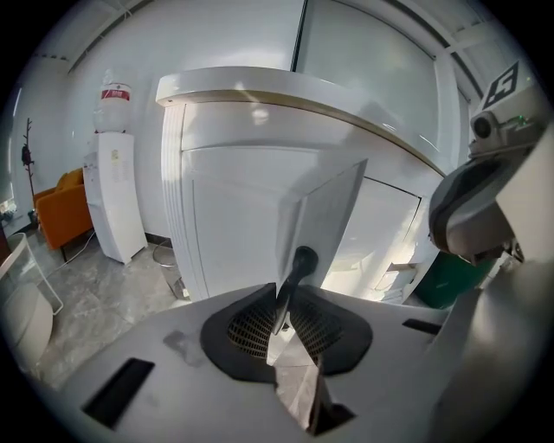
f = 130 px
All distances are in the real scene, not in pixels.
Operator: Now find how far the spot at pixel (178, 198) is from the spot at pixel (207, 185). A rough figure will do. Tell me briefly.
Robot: ~7 cm
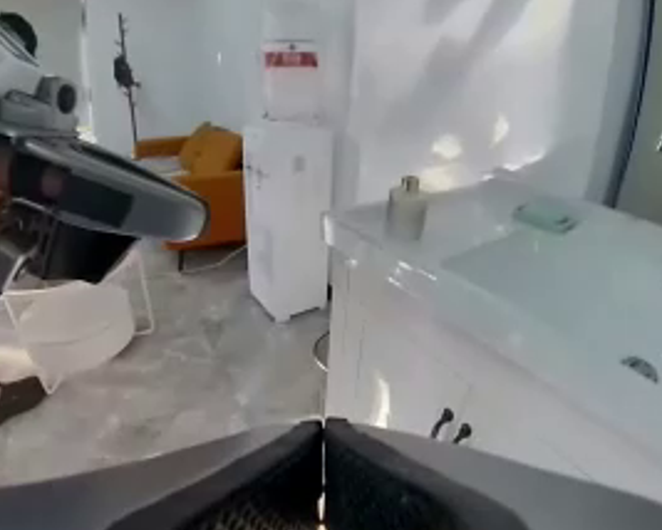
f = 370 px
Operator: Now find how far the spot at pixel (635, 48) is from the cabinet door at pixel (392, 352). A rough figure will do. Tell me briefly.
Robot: ~82 cm
